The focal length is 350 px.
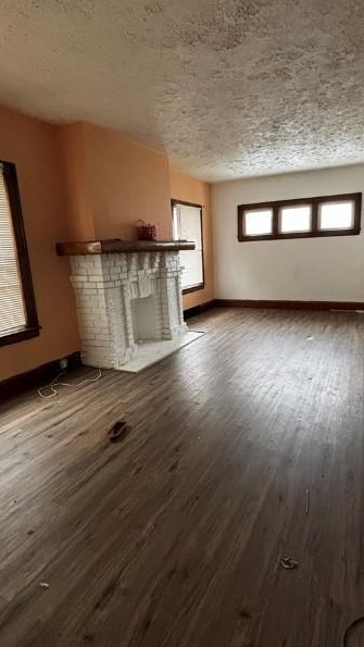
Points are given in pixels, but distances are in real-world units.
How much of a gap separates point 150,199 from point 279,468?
11.9 ft

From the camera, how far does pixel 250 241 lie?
6918mm

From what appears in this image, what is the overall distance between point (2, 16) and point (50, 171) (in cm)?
176

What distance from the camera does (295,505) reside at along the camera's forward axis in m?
1.75

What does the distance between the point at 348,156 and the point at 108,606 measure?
595 cm

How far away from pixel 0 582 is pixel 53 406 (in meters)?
1.73

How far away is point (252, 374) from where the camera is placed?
140 inches

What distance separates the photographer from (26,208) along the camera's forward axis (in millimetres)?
3421

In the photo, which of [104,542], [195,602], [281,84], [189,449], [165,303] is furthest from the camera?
[165,303]

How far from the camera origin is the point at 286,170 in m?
5.97

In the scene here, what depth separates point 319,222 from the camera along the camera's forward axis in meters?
6.26

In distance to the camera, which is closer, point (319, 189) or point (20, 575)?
point (20, 575)

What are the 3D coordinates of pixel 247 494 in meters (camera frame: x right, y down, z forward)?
(0.36, 0.92, 1.86)

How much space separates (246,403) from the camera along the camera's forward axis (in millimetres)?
2922

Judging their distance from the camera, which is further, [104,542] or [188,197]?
[188,197]

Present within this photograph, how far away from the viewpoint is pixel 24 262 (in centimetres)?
344

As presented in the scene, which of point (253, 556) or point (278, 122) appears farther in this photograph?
point (278, 122)

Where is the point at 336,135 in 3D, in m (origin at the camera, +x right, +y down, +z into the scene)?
(1.87, -2.27, 4.12)

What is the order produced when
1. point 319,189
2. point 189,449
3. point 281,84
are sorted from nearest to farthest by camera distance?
point 189,449 < point 281,84 < point 319,189

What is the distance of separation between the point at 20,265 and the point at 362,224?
214 inches

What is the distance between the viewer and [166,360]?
4197 millimetres

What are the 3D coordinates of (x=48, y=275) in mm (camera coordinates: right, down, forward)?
(-1384, -498, 3706)

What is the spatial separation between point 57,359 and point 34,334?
0.42 metres
